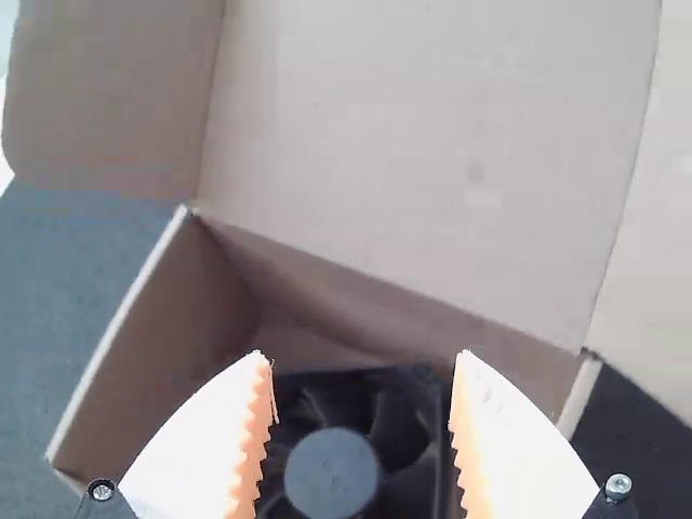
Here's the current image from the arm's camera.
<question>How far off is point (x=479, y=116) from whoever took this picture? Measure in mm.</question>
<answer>174</answer>
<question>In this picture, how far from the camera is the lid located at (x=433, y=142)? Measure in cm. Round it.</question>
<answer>18</answer>
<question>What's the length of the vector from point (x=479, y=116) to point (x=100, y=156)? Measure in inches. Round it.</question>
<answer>5</answer>
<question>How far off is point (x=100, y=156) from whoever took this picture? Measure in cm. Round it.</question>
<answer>20</answer>
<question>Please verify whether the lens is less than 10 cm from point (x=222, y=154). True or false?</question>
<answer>false</answer>
